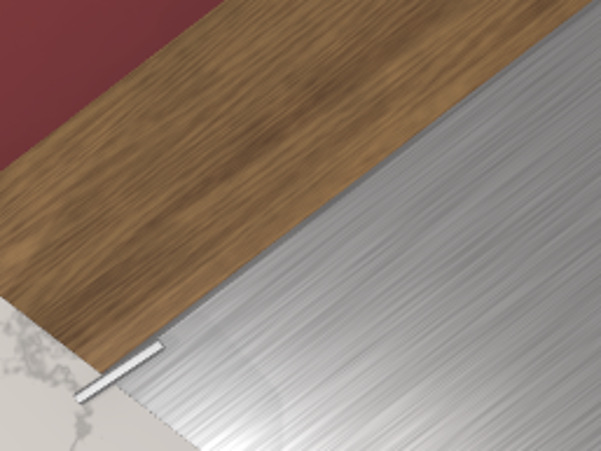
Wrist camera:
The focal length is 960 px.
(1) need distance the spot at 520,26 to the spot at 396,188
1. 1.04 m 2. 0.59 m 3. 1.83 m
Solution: 1. 1.04 m
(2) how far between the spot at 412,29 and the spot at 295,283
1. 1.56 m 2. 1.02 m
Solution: 2. 1.02 m
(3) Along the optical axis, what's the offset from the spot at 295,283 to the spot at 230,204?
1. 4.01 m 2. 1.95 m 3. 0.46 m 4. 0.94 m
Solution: 4. 0.94 m
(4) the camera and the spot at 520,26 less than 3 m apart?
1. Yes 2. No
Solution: 1. Yes
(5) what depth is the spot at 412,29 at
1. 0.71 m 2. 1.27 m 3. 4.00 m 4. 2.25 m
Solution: 2. 1.27 m
